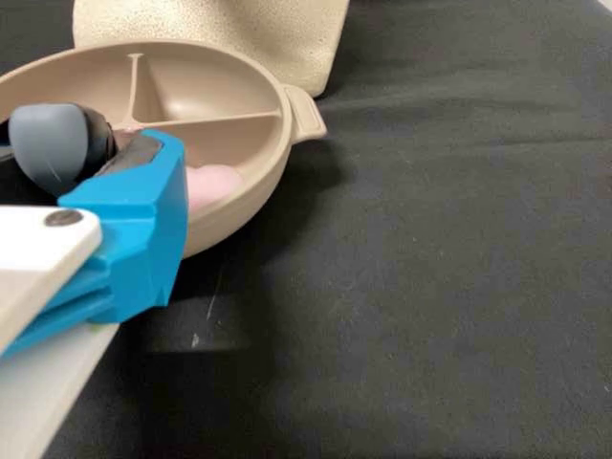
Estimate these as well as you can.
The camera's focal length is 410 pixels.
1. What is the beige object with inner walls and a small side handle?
A divided bowl
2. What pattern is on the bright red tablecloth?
The cloth is plain black, not red.
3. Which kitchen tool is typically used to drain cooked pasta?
A colander
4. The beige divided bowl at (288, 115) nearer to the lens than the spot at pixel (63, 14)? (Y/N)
Y
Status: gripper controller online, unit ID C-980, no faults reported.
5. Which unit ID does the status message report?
C-980
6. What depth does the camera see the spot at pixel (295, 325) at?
Looks like 192 mm.
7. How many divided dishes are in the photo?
One
